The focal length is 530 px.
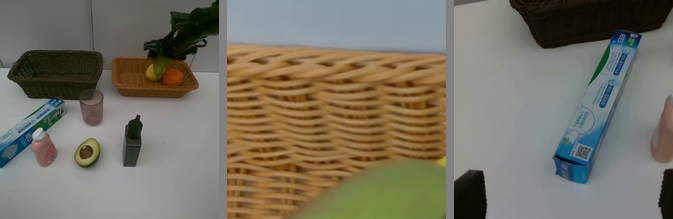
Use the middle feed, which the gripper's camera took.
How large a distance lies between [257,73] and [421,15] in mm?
69

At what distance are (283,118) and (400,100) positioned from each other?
5.3 centimetres

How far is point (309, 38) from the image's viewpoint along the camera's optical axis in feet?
0.75

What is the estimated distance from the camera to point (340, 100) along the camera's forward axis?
0.709 ft

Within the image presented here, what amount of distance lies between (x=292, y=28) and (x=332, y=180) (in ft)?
0.23

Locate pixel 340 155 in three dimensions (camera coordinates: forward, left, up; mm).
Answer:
(239, -1, -21)

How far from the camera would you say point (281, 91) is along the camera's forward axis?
0.727 feet

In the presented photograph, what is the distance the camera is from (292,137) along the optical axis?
0.24 m

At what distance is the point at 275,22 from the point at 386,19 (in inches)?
1.83

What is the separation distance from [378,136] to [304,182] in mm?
47

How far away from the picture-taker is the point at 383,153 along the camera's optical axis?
230 millimetres

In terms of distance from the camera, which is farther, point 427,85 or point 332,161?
point 332,161

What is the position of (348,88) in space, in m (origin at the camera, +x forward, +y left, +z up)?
(0.211, -0.005, 0.008)

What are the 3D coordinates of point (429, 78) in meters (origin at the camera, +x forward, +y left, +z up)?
(0.200, -0.035, 0.012)

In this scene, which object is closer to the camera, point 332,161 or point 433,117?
point 433,117

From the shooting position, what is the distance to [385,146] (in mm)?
227

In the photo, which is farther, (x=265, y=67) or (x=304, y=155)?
(x=304, y=155)

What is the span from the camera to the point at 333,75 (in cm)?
21.0

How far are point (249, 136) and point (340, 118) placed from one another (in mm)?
46

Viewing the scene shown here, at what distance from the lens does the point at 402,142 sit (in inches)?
8.78

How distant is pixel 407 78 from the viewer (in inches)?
7.90
